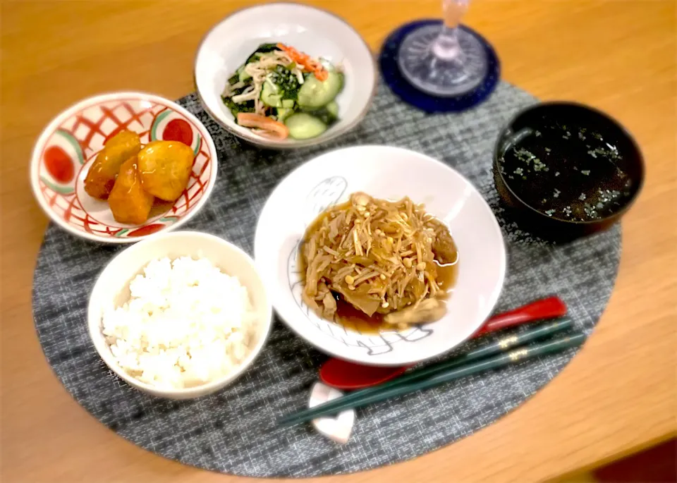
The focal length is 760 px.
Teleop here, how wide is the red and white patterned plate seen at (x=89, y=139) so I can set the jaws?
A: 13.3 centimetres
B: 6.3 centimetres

A

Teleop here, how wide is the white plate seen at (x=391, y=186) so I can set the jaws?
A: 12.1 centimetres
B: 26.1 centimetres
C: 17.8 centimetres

C

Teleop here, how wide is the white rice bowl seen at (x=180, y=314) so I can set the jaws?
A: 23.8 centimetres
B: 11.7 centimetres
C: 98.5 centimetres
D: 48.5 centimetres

B

